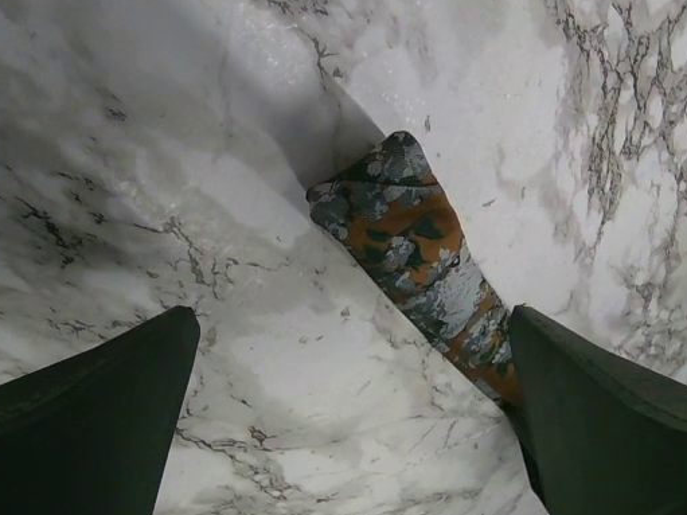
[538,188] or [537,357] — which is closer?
[537,357]

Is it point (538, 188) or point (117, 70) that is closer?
point (117, 70)

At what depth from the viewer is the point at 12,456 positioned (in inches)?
3.08

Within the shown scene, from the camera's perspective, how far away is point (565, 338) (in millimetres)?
114

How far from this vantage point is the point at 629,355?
1.341ft

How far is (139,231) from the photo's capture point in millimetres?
153

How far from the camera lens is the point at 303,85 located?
0.495 feet

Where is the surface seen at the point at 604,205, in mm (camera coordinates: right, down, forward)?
(135, -27, 264)

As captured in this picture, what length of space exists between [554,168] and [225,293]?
150 mm

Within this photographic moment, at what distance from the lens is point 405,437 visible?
0.30 metres

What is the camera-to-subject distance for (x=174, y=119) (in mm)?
140

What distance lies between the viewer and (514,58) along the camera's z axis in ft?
0.59

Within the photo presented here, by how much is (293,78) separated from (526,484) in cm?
44.1

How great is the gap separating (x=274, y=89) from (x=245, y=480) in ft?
0.60

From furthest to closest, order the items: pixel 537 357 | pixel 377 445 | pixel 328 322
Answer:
pixel 377 445
pixel 328 322
pixel 537 357

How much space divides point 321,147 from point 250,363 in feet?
0.29

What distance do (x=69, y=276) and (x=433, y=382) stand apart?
19.0 cm

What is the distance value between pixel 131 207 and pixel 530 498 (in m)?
0.48

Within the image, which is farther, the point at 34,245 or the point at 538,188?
the point at 538,188

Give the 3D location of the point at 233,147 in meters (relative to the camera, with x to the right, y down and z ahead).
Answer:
(-0.031, -0.031, 0.152)

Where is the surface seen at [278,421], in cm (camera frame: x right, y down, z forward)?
(-2.8, 7.2, 23.5)

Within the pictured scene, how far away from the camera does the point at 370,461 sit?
11.66 inches

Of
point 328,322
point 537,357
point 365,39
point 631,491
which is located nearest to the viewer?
point 631,491
